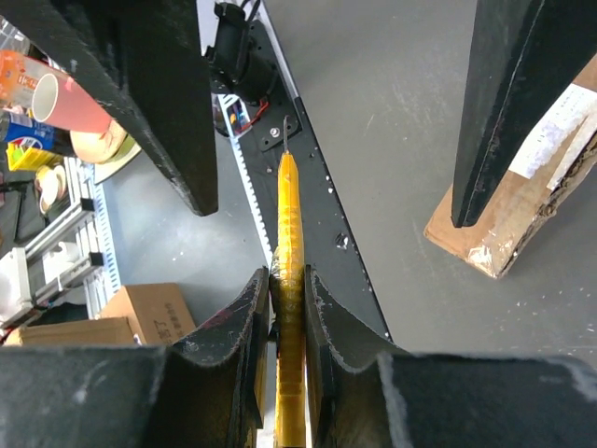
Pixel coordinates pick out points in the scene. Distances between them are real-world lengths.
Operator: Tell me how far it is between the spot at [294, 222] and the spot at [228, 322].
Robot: approximately 58 mm
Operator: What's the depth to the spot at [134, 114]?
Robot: approximately 99 mm
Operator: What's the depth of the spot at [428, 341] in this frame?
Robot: approximately 391 mm
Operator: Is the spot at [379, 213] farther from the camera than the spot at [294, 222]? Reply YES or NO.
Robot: YES
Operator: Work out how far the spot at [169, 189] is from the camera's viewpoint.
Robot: approximately 629 mm
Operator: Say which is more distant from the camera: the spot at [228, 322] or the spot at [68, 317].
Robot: the spot at [68, 317]
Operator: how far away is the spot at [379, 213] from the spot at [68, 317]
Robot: approximately 729 mm
